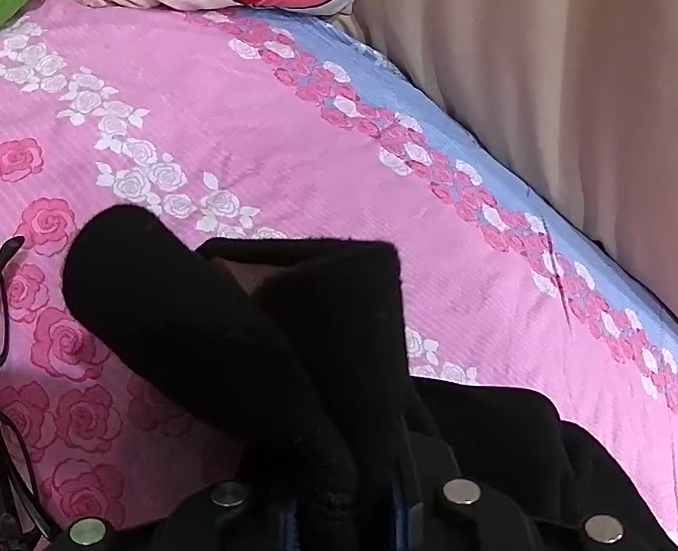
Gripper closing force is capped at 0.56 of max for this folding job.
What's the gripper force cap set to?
0.56 of max
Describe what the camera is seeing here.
A folded piece of black fabric is held at the gripper over a pink rose-print bedsheet, with beige drapery at the right and thin black frames at the left edge.
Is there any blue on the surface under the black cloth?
Yes, a blue border
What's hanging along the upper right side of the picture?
Beige draped fabric, like a curtain
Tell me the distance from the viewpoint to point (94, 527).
~6.5 centimetres
